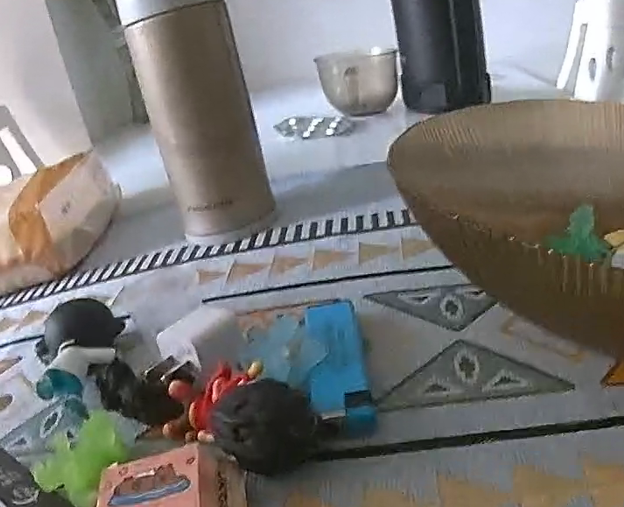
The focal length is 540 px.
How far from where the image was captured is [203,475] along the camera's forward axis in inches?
6.50

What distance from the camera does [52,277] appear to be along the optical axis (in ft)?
1.275

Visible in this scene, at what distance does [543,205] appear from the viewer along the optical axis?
0.333 meters

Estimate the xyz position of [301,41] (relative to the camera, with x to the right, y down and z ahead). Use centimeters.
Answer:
(-1.9, -43.2, 102.7)

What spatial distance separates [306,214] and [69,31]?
2.547 ft

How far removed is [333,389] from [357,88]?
518mm

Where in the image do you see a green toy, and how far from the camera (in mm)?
(575, 236), 243 mm

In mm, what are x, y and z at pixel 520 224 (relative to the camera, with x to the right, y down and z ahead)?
(128, -24, 321)

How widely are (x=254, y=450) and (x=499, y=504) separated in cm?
8.6

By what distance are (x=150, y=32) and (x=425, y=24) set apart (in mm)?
373

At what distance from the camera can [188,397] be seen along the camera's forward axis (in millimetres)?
209

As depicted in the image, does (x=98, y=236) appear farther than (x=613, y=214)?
Yes

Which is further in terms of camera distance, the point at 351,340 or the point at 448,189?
the point at 448,189

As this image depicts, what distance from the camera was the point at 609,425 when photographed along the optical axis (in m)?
0.177

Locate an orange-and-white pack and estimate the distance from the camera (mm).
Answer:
(6, 227), 360 mm

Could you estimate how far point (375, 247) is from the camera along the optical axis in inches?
13.09

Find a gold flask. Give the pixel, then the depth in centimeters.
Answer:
[198,96], 34.1 centimeters

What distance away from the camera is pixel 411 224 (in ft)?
1.161

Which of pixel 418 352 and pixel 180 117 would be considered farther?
pixel 180 117

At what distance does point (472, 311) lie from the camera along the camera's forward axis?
0.843 ft

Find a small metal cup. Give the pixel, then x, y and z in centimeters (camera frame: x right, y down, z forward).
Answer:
[354, 78], at (5.1, -21.9, 64.0)
